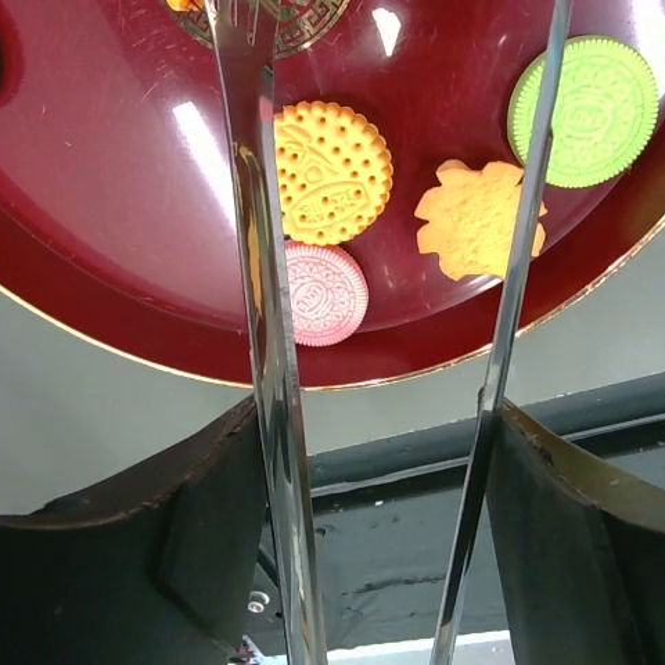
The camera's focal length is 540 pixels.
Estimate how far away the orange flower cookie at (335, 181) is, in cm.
17.6
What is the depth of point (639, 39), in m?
0.159
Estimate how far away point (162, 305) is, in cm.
22.5
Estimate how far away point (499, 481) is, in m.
0.122
